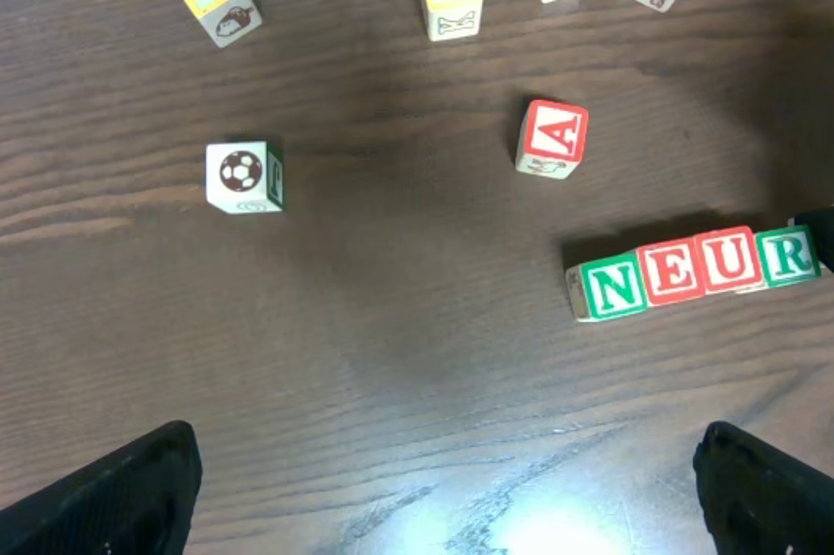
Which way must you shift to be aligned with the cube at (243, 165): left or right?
Left
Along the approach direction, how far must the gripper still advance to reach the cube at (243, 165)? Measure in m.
0.18 metres
